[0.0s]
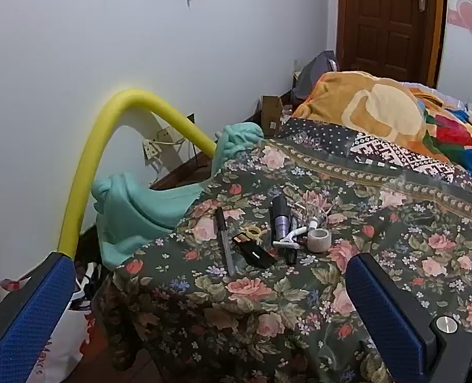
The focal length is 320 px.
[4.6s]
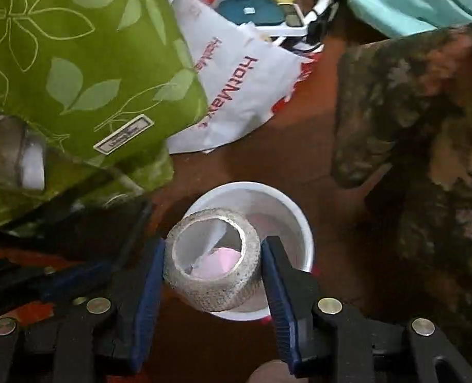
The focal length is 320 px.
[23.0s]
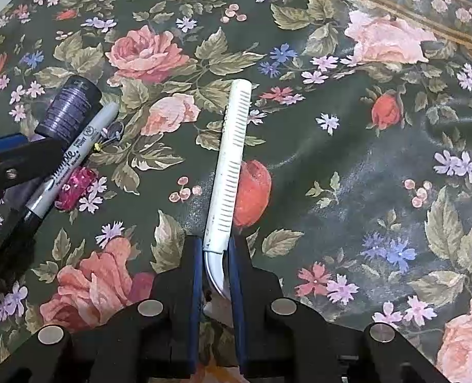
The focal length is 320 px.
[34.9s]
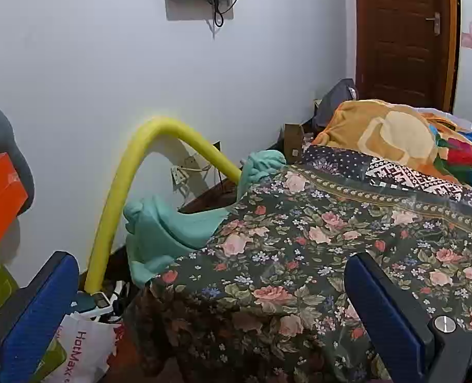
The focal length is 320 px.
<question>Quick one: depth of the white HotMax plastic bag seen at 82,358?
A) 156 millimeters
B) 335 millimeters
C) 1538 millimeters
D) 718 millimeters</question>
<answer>D)</answer>
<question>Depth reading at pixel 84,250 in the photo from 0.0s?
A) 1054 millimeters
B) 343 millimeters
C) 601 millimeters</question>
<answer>A)</answer>
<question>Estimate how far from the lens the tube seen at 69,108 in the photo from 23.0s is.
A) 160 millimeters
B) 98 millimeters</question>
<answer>A)</answer>
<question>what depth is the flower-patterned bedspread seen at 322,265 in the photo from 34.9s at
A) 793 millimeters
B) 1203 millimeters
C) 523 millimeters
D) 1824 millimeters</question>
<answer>C)</answer>
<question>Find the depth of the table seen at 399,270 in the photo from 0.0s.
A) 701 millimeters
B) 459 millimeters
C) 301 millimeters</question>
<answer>B)</answer>
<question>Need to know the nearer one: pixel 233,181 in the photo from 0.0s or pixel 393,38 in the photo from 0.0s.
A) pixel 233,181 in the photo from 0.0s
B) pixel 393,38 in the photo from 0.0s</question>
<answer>A)</answer>
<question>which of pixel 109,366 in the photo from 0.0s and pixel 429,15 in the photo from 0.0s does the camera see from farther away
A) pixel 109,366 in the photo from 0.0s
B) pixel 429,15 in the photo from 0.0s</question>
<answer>B)</answer>
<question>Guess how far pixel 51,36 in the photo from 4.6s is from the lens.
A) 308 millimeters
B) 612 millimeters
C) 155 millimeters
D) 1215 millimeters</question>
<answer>C)</answer>
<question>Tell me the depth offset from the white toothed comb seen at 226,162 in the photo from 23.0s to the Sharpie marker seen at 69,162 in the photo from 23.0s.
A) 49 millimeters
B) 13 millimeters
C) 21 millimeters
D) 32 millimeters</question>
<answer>D)</answer>
